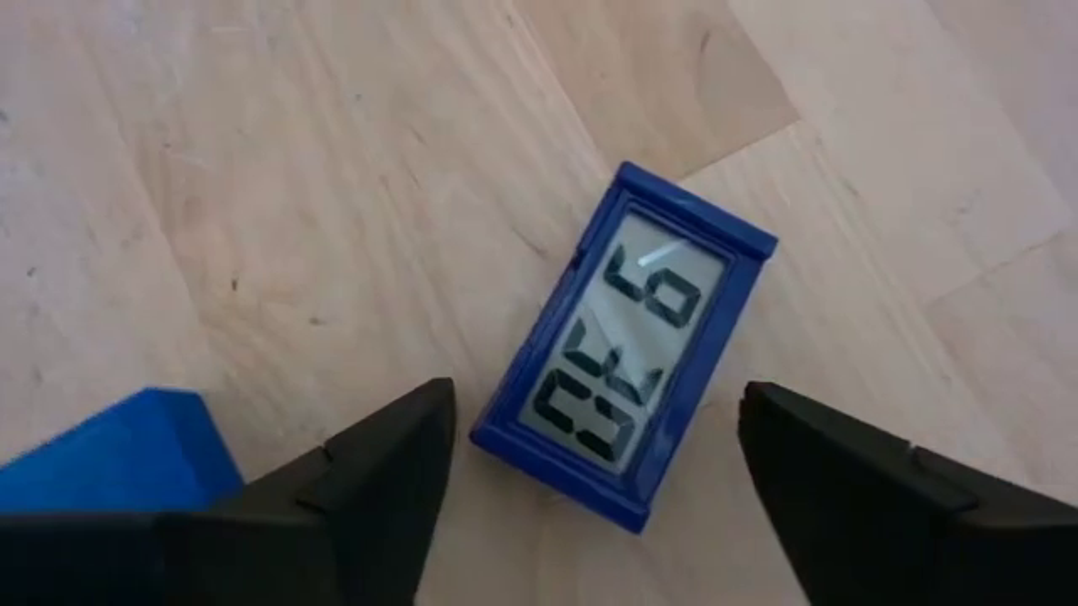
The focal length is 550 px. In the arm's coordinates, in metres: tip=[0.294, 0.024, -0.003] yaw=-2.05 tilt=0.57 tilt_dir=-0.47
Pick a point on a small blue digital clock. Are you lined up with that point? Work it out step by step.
Small blue digital clock: at (632, 364)
Where the gripper would land: (594, 397)
Gap right in the image ≈ 0.007 m
Gap up in the image ≈ 0.007 m
Image right, in the arm's axes = (cos(yaw), sin(yaw)) = (cos(-2.05), sin(-2.05)) = (-0.461, -0.887)
Image up, in the arm's axes = (-sin(yaw), cos(yaw)) = (0.887, -0.461)
Move = gap right · image right + gap up · image up = 0.007 · (-0.461, -0.887) + 0.007 · (0.887, -0.461) = (0.003, -0.009) m
Target = tip + move = (0.294, 0.024) + (0.003, -0.009) = (0.297, 0.015) m
Length of the move = √(0.003² + (-0.009)²) = 0.009 m
Lined up (within 0.02 m)? 0.009 < 0.02, so yes
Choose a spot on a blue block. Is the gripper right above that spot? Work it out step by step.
Blue block: at (117, 455)
Where the gripper would land: (594, 397)
Gap right in the image ≈ -0.083 m
Gap up in the image ≈ -0.011 m
Image right, in the arm's axes = (cos(yaw), sin(yaw)) = (cos(-2.05), sin(-2.05)) = (-0.461, -0.887)
Image up, in the arm's axes = (-sin(yaw), cos(yaw)) = (0.887, -0.461)
Move = gap right · image right + gap up · image up = -0.083 · (-0.461, -0.887) + (-0.011) · (0.887, -0.461) = (0.029, 0.079) m
Target = tip + move = (0.294, 0.024) + (0.029, 0.079) = (0.323, 0.103) m
Length of the move = √(0.029² + 0.079²) = 0.084 m
Lined up (within 0.02 m)? 0.084 ≥ 0.02, so no
